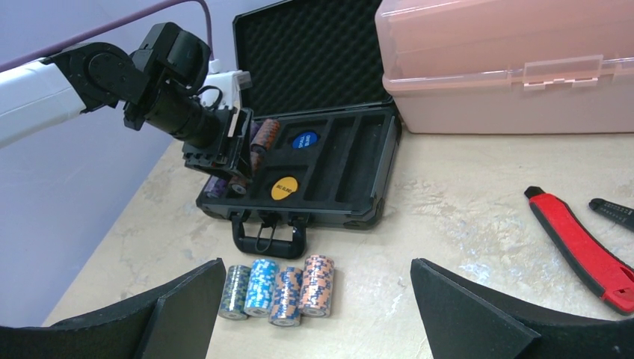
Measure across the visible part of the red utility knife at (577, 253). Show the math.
Actual size ≈ 3.6 cm
Edge pixels: (568, 263), (593, 237)
Apparent size = sqrt((593 - 568)^2 + (263 - 237)^2) = 36 px
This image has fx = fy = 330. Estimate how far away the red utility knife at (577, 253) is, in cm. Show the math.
Depth = focal length * actual size / apparent size = 330 * 3.6 / 36 = 33.0 cm
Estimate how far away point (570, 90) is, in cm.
36.9
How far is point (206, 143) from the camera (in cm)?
46.6
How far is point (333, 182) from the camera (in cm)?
47.3
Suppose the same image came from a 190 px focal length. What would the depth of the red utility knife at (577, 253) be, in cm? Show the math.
Depth = focal length * actual size / apparent size = 190 * 3.6 / 36 = 19.0 cm
